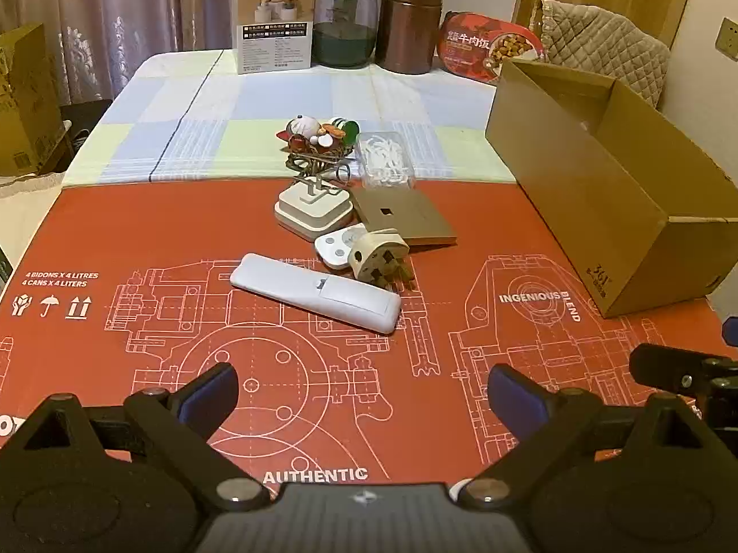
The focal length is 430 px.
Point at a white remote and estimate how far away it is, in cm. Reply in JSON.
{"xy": [314, 291], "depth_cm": 34.6}
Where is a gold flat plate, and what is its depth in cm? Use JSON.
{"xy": [404, 216], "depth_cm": 42.2}
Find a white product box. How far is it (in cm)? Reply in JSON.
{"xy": [276, 19], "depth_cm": 61.0}
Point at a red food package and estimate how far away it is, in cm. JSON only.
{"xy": [489, 45], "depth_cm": 70.0}
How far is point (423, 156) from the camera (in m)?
0.532
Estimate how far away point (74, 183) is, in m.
0.435
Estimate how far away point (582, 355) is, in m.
0.343
